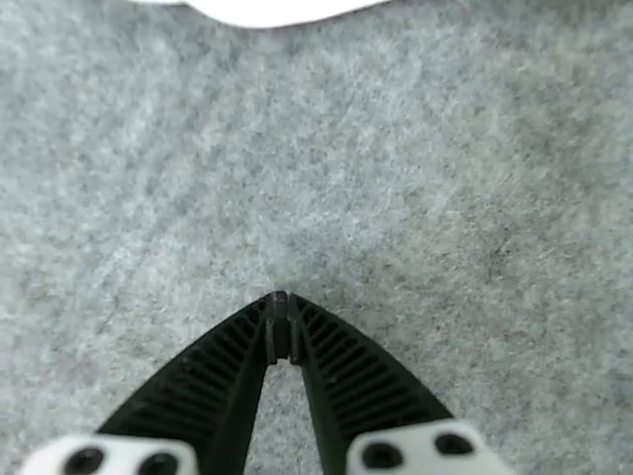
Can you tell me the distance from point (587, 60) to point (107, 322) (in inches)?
5.63

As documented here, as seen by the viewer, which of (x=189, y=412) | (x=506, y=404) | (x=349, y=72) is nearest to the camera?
(x=189, y=412)

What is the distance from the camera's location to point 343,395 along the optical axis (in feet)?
0.292

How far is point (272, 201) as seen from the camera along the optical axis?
11.8 cm

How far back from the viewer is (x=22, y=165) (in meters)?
0.114

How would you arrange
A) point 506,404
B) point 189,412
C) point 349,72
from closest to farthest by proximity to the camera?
point 189,412, point 349,72, point 506,404

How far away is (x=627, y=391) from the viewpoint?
140 mm

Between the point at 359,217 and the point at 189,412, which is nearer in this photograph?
the point at 189,412

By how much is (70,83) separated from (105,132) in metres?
0.013

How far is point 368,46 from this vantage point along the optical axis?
110 millimetres

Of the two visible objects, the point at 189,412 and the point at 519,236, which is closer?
the point at 189,412

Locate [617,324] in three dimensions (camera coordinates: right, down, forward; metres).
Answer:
(0.092, 0.027, 0.133)

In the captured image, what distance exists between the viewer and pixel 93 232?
119 millimetres

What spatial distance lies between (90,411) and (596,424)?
15.5 centimetres

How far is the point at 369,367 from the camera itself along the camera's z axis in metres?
0.096

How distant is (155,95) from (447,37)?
0.073m

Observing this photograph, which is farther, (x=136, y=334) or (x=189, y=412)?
(x=136, y=334)

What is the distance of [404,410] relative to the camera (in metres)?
0.085

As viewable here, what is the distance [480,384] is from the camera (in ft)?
0.447

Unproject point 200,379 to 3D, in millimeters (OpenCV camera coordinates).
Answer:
(-22, 31, 94)

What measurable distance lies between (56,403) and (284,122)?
4.06 inches

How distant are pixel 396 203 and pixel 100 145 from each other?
77 millimetres

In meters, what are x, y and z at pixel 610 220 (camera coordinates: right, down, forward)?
(0.084, -0.003, 0.124)
